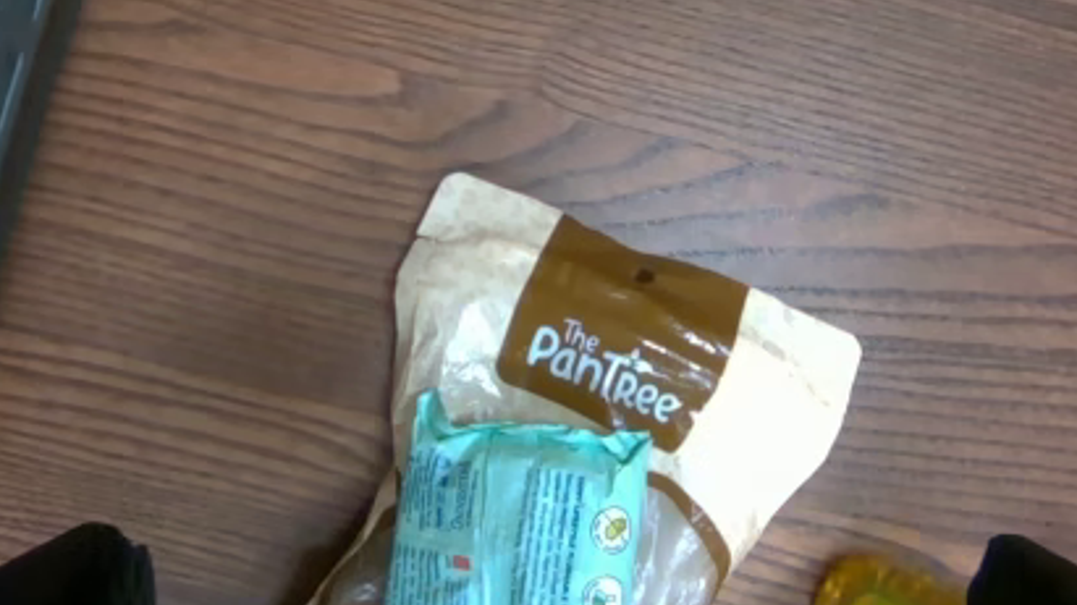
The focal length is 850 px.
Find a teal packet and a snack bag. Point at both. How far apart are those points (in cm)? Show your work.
Teal packet: pixel (509, 598), depth ≈ 24.2 cm
Snack bag: pixel (562, 328), depth ≈ 27.1 cm
Gap across the image ≈ 7.7 cm
Depth gap = 27.1 − 24.2 = 2.9 cm
Total distance = √(gap across the image² + depth gap²) = √(7.7² + 2.9²) = 8.2 cm
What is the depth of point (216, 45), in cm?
30.5
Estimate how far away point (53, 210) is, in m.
0.298
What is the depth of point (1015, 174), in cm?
32.2
